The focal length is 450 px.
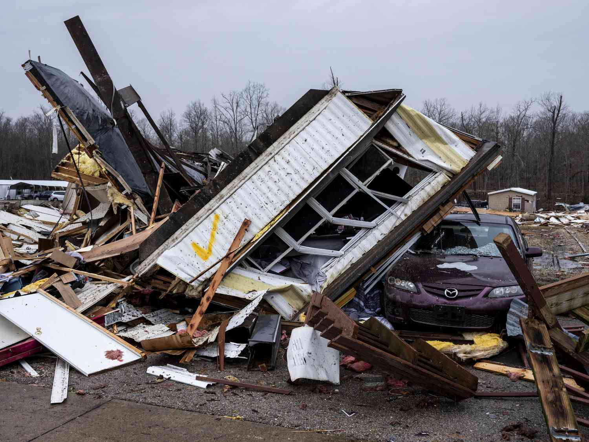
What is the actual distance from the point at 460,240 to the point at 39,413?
6051mm

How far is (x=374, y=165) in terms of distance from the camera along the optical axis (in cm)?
720

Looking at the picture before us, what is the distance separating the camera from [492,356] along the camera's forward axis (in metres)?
5.14

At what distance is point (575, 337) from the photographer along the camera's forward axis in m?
4.23

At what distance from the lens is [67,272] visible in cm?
731

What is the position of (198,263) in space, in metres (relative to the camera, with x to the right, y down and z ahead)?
(-1.38, 0.61, 6.43)

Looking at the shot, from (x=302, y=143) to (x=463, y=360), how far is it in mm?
3789

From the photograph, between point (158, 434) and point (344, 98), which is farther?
point (344, 98)

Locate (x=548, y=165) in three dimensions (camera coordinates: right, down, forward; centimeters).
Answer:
(3289, -721, 5769)

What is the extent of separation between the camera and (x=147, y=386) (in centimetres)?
470

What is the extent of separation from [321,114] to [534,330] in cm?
463

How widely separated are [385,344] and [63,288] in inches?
205

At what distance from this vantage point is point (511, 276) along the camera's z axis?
19.1 ft

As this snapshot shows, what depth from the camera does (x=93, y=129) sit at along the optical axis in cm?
947

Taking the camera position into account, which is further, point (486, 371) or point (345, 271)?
point (345, 271)

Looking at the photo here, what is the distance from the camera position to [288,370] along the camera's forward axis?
462cm

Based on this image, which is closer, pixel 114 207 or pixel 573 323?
pixel 573 323

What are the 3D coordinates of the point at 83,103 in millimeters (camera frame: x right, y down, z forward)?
(-4528, -2515, 9586)

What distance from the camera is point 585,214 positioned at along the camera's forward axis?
2995cm

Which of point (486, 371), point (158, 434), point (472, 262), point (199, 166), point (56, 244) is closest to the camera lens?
point (158, 434)

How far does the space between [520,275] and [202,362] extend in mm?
3707

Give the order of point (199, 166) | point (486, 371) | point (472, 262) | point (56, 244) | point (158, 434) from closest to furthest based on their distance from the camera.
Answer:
1. point (158, 434)
2. point (486, 371)
3. point (472, 262)
4. point (56, 244)
5. point (199, 166)

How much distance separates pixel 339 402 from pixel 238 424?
3.22 ft
